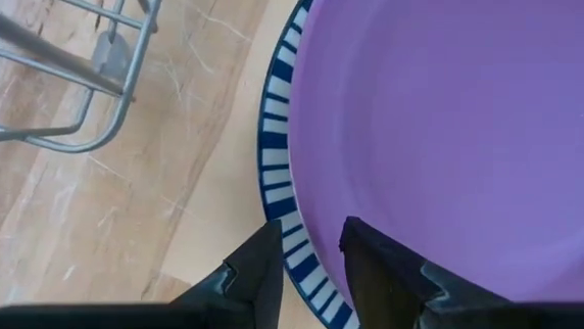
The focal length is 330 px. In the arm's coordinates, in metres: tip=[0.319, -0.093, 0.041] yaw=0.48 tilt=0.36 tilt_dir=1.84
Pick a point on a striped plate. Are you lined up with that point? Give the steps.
Striped plate: pixel (332, 310)
Spot straight below the gripper: (305, 233)
Error right in the picture: about 0.012 m
Error up in the picture: about -0.032 m
Picture right, in the arm's axes = (cos(yaw), sin(yaw)) = (cos(0.48), sin(0.48)) = (0.887, 0.462)
Picture up, in the arm's axes = (-sin(yaw), cos(yaw)) = (-0.462, 0.887)
Move = error right * picture right + error up * picture up = 0.012 * (0.887, 0.462) + (-0.032) * (-0.462, 0.887) = (0.025, -0.023) m
New position = tip + move = (0.319, -0.093) + (0.025, -0.023) = (0.344, -0.116) m
Distance to move = sqrt(0.025^2 + (-0.023)^2) = 0.034 m
Lined up (within 0.02 m)? 0.034 >= 0.02, so no
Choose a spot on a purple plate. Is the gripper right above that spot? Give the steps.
Purple plate: pixel (449, 95)
Spot straight below the gripper: (305, 233)
Error right in the picture: about 0.065 m
Error up in the picture: about 0.056 m
Picture right, in the arm's axes = (cos(yaw), sin(yaw)) = (cos(0.48), sin(0.48)) = (0.887, 0.462)
Picture up, in the arm's axes = (-sin(yaw), cos(yaw)) = (-0.462, 0.887)
Move = error right * picture right + error up * picture up = 0.065 * (0.887, 0.462) + 0.056 * (-0.462, 0.887) = (0.032, 0.080) m
New position = tip + move = (0.319, -0.093) + (0.032, 0.080) = (0.351, -0.013) m
Distance to move = sqrt(0.032^2 + 0.080^2) = 0.086 m
Lined up (within 0.02 m)? 0.086 >= 0.02, so no
